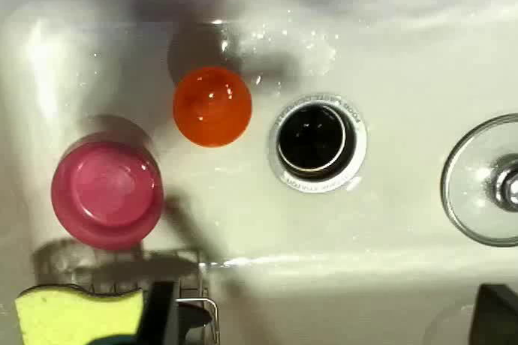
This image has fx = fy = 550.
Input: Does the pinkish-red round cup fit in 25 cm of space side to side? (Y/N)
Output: Y
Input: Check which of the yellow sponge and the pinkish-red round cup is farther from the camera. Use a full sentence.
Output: Out of the yellow sponge and the pinkish-red round cup, the one further from the camera is the pinkish-red round cup.
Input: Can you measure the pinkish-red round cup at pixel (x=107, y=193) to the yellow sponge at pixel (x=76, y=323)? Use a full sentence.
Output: The pinkish-red round cup and the yellow sponge sit about 18.5 cm from each other.
